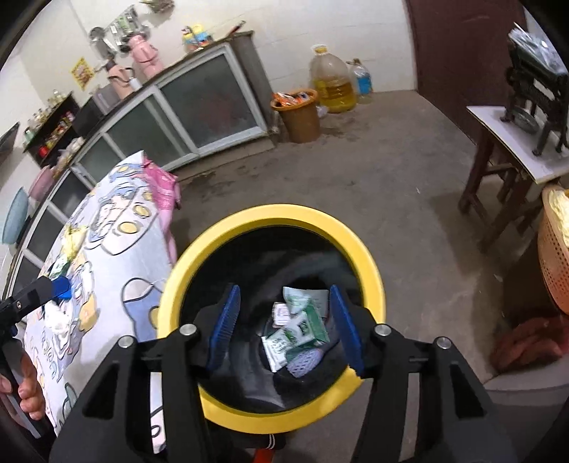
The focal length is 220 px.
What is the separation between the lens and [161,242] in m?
0.423

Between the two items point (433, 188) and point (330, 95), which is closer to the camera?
point (433, 188)

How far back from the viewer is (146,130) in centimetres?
109.6

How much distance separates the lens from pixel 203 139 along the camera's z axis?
122.1cm

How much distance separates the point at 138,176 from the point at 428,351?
0.745 meters

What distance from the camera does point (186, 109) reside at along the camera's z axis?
3.386ft

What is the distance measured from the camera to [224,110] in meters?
1.073

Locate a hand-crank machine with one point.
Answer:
(537,85)

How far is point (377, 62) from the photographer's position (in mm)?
1173

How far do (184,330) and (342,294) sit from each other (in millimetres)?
77

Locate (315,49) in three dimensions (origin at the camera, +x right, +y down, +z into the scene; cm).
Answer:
(20.3, -120.8, 107.0)

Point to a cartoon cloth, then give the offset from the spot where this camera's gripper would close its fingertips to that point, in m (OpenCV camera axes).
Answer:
(117, 249), offset (-0.300, -0.004, 0.178)

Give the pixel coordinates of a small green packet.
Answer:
(59,265)

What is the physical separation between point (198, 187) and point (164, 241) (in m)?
0.973

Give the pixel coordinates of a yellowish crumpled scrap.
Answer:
(73, 239)

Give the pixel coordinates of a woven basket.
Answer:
[555, 256]

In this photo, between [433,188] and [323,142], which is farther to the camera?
[323,142]

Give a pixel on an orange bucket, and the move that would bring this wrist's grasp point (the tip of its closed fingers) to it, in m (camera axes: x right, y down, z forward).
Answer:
[299, 114], offset (0.078, -0.676, 0.944)

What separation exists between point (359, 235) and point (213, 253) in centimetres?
59.9

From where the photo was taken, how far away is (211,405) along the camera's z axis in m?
0.163

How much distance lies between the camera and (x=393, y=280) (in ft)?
2.082

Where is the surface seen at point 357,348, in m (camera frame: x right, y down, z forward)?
(0.027, 0.044, 0.070)
